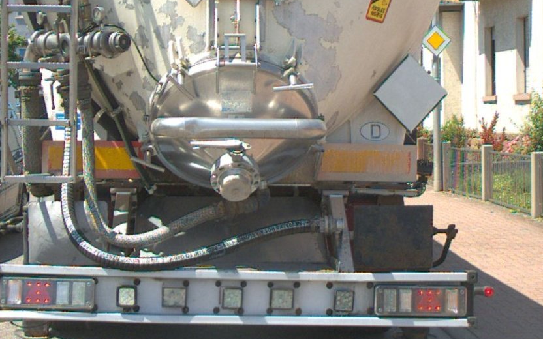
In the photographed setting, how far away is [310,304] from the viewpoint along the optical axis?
16.8 ft

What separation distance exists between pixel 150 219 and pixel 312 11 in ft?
4.73

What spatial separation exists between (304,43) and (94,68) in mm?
1098

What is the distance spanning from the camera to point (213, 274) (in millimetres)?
5015

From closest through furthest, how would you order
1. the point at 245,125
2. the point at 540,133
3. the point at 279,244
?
the point at 245,125 → the point at 279,244 → the point at 540,133

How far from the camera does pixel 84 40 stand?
16.3ft

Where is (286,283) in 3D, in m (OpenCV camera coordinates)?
(0.07, 0.52, 5.08)

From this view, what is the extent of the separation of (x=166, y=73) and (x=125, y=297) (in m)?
1.08

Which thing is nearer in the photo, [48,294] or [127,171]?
[48,294]

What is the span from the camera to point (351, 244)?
5378mm

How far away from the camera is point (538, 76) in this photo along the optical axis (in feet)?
76.5

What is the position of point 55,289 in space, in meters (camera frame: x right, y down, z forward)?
(-1.02, 0.54, 4.99)

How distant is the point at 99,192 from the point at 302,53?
122 centimetres

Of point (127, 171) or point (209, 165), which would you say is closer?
point (209, 165)

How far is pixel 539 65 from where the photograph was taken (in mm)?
23198

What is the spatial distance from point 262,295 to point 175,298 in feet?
1.45

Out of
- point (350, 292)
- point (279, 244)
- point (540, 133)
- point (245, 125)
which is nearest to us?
point (245, 125)

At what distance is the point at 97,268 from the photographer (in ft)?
16.3

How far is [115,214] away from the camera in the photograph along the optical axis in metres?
5.36

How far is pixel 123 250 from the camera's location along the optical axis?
5.26 m

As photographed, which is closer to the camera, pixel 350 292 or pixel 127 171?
pixel 350 292

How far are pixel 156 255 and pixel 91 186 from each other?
0.50m

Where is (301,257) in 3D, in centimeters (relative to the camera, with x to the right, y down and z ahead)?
(15, 43, 550)
